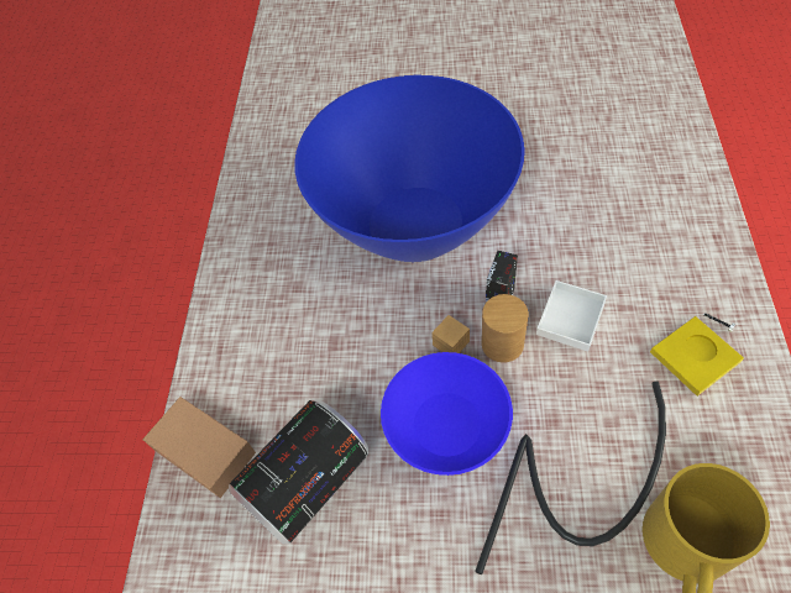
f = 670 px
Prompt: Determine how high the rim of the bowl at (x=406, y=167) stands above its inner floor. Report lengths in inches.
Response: About 5 in.

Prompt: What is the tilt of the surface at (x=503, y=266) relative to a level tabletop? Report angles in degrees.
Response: About 0 deg.

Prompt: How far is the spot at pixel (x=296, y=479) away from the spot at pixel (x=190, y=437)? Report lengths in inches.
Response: About 5 in.

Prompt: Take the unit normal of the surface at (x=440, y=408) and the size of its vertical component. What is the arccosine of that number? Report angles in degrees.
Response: About 0 deg.

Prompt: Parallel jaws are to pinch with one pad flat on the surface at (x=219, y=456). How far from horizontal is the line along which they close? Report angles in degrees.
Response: About 90 deg.

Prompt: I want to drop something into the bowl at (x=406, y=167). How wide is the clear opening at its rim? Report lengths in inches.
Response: About 9 in.

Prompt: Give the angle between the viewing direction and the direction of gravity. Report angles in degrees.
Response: About 33 deg.

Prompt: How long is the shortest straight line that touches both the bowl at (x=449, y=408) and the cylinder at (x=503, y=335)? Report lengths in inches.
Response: About 1 in.

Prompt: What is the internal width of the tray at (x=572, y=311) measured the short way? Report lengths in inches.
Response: About 2 in.

